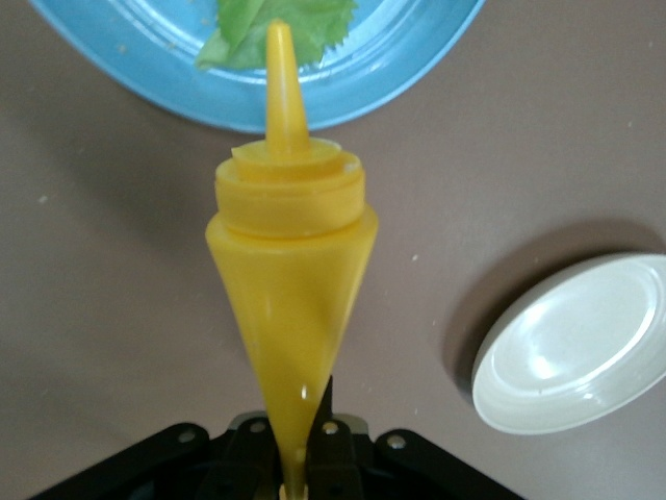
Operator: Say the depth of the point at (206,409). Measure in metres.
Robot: About 0.315m
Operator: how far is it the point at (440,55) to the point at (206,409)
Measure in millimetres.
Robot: About 292mm
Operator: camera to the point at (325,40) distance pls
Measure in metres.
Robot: About 0.181m
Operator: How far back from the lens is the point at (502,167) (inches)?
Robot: About 9.7in
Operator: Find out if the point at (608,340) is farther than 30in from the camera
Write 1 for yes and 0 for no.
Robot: 0
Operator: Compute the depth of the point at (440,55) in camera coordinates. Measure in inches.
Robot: About 7.0in
